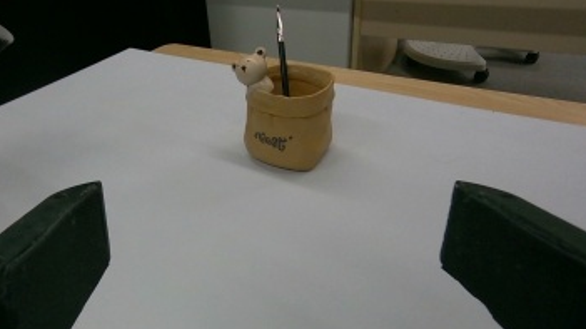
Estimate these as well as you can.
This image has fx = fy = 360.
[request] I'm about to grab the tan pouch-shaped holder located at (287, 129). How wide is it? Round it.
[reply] 7 centimetres
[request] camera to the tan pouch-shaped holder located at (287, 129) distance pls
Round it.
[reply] 31 centimetres
